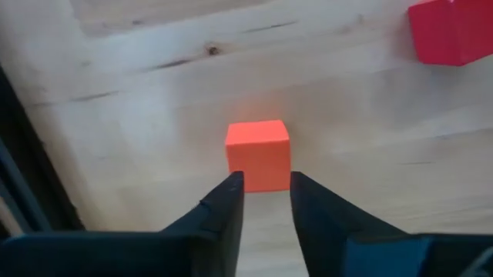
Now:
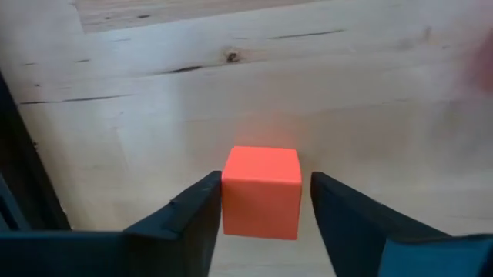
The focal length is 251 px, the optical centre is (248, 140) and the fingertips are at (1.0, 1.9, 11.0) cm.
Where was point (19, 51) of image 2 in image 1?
[25, 58]
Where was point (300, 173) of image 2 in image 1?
[287, 133]
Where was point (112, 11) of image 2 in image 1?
[109, 20]
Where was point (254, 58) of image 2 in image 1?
[231, 49]
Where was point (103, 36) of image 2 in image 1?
[102, 41]
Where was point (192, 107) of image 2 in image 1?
[184, 95]
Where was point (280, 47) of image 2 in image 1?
[251, 39]
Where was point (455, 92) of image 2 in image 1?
[386, 64]
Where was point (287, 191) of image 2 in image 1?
[278, 148]
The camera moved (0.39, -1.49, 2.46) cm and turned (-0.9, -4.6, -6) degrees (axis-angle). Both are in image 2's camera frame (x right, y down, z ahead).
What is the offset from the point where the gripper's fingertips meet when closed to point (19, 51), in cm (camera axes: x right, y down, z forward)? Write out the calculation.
Same point in image 1: (25, 58)
Lens distortion: small
Without the rotation = (25, 58) rotated by (0.9, 4.6, 6) degrees = (67, 38)
Disparity in x = 67 − 19 = 48 px
Pixels from centre = 67 − 248 = -181 px
Depth = (focal length × move right − pixels from centre × move ahead) / disparity = (251 × 0.39 − (-181) × 2.46) / 48 = (97.89 − (-445.26)) / 48 = 543.15 / 48 = 11.3 cm
Right of the camera = (x − centre x) × depth / focal length = (19 − 248) × 11.3 / 251 = -10.3 cm
Down from the camera = (y − centre y) × depth / focal length = (51 − 140) × 11.3 / 251 = -4.0 cm
From the fingertips = (right, down, depth) − fingertips = (-10.3, -4.0, 11.3) − (1.0, 1.9, 11.0) = (-11.3, -5.9, 0.3) cm
Would closing now pinch that exact spot? no
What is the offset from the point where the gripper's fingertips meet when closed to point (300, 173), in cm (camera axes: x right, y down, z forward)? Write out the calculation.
Same point in image 1: (287, 133)
Lens distortion: small
Without the rotation = (287, 133) rotated by (0.9, 4.6, 6) degrees = (309, 134)
Disparity in y = 134 − 173 = -39 px
Pixels from centre = 134 − 140 = -6 px
Depth = (focal length × move down − pixels from centre × move ahead) / disparity = (251 × (-1.49) − (-6) × 2.46) / (-39) = (-373.99 − (-14.76)) / (-39) = -359.23 / (-39) = 9.2 cm
Right of the camera = (x − centre x) × depth / focal length = (300 − 248) × 9.2 / 251 = 1.9 cm
Down from the camera = (y − centre y) × depth / focal length = (173 − 140) × 9.2 / 251 = 1.2 cm
From the fingertips = (right, down, depth) − fingertips = (1.9, 1.2, 9.2) − (1.0, 1.9, 11.0) = (0.9, -0.7, -1.8) cm
Would closing now pinch that exact spot? maybe
